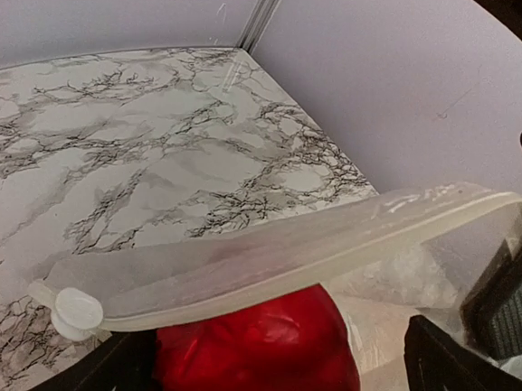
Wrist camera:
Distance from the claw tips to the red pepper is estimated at 14 millimeters.
